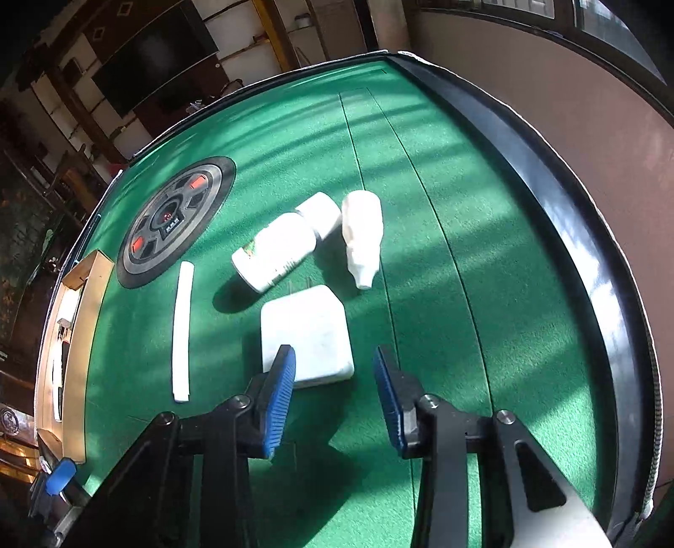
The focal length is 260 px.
Question: Going from the square charger at x=306, y=333 to the smaller bottle at x=362, y=240, what are the camera-frame left/right, up/down and forward/back distances?
Answer: right: 3.3 cm / up: 5.3 cm / forward: 2.3 cm

Question: Is the smaller bottle narrow enough relative to a 5 cm gripper opening? Return a boolean.
Answer: true

